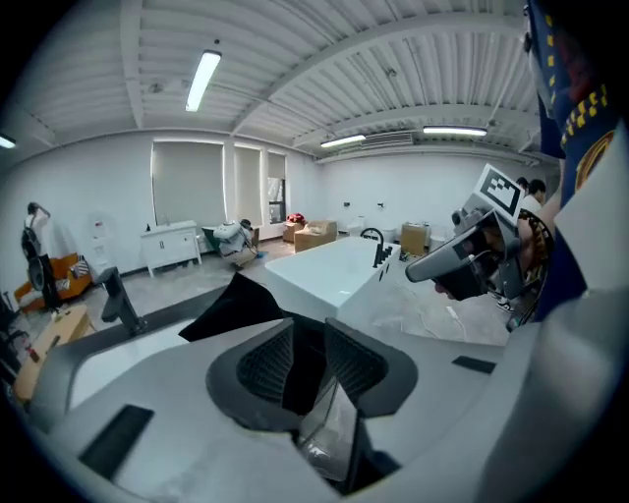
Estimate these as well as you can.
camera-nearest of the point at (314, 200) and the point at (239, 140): the point at (239, 140)
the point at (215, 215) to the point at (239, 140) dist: 1.93 meters
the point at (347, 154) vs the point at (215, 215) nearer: the point at (215, 215)
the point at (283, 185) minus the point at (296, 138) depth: 0.78 meters
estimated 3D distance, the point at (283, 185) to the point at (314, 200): 1.29 meters
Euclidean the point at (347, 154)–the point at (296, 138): 1.60 meters
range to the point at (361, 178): 4.33 meters
